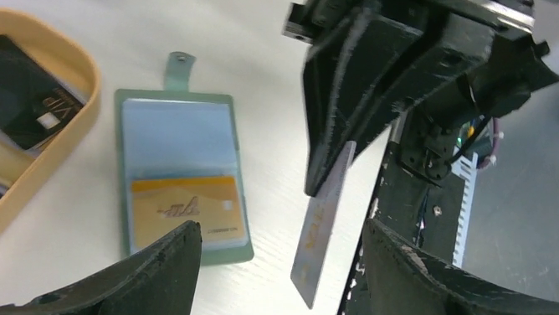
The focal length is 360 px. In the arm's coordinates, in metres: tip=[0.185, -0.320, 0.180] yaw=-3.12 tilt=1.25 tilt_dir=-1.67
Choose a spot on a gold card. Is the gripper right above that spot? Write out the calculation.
Gold card: pixel (174, 200)
Where the gripper would land: (210, 269)
Error right in the picture ~ -0.035 m
Error up in the picture ~ 0.052 m
Picture right, in the arm's axes = (cos(yaw), sin(yaw)) = (cos(-3.12), sin(-3.12)) = (-1.000, -0.022)
Picture up, in the arm's axes = (-sin(yaw), cos(yaw)) = (0.022, -1.000)
Move = error right * picture right + error up * picture up = -0.035 * (-1.000, -0.022) + 0.052 * (0.022, -1.000) = (0.036, -0.051) m
Target = tip + move = (0.185, -0.320) + (0.036, -0.051) = (0.221, -0.371) m
Distance to move = sqrt(0.036**2 + (-0.051)**2) = 0.062 m
Lined up (within 0.02 m)? 0.062 >= 0.02, so no
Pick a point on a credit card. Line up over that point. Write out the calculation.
Credit card: pixel (317, 227)
Where the gripper would land: (210, 269)
Error right in the picture ~ 0.034 m
Error up in the picture ~ 0.009 m
Picture right, in the arm's axes = (cos(yaw), sin(yaw)) = (cos(-3.12), sin(-3.12)) = (-1.000, -0.022)
Picture up, in the arm's axes = (-sin(yaw), cos(yaw)) = (0.022, -1.000)
Move = error right * picture right + error up * picture up = 0.034 * (-1.000, -0.022) + 0.009 * (0.022, -1.000) = (-0.034, -0.010) m
Target = tip + move = (0.185, -0.320) + (-0.034, -0.010) = (0.151, -0.330) m
Distance to move = sqrt((-0.034)**2 + (-0.010)**2) = 0.035 m
Already lined up (within 0.02 m)? 0.035 >= 0.02, so no
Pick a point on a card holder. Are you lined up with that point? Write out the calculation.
Card holder: pixel (179, 147)
Where the gripper would land: (210, 269)
Error right in the picture ~ -0.035 m
Error up in the picture ~ 0.100 m
Picture right, in the arm's axes = (cos(yaw), sin(yaw)) = (cos(-3.12), sin(-3.12)) = (-1.000, -0.022)
Picture up, in the arm's axes = (-sin(yaw), cos(yaw)) = (0.022, -1.000)
Move = error right * picture right + error up * picture up = -0.035 * (-1.000, -0.022) + 0.100 * (0.022, -1.000) = (0.037, -0.099) m
Target = tip + move = (0.185, -0.320) + (0.037, -0.099) = (0.222, -0.419) m
Distance to move = sqrt(0.037**2 + (-0.099)**2) = 0.106 m
Lined up (within 0.02 m)? 0.106 >= 0.02, so no
